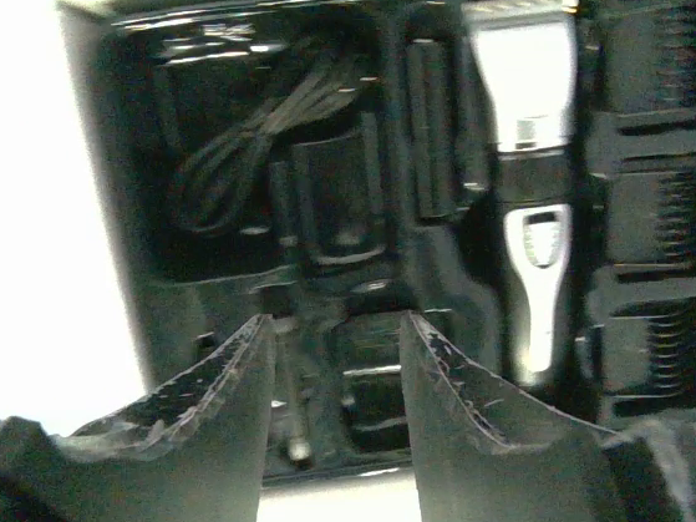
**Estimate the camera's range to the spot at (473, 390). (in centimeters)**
9.0 cm or so.

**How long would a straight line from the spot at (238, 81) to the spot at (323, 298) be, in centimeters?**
Approximately 9.5 cm.

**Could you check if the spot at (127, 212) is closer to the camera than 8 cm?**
No

